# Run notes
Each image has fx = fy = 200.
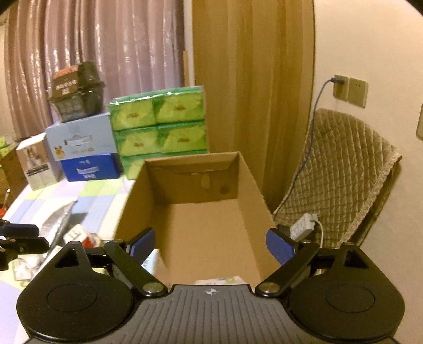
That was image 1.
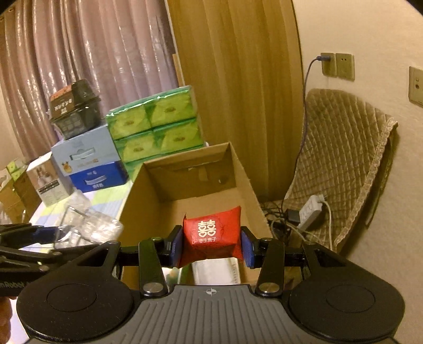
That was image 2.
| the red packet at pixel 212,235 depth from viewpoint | 126 mm |
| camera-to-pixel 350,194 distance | 494 mm |
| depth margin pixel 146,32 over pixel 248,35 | 508 mm |
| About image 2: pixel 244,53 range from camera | 621 mm |
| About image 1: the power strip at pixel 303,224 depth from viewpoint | 662 mm |
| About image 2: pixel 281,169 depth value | 944 mm |
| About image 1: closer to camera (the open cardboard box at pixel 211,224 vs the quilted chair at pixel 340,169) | the open cardboard box |
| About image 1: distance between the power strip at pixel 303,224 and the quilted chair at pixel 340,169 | 244 mm |
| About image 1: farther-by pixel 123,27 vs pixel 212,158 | 603 mm |
